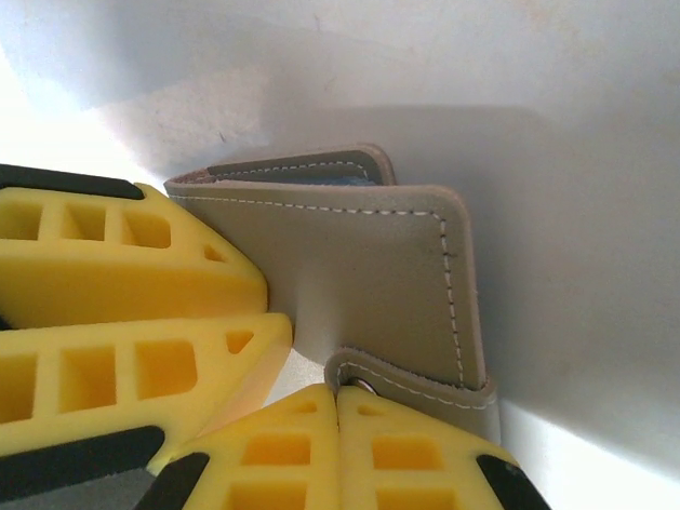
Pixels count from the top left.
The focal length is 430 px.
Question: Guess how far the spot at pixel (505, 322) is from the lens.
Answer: 8.0 cm

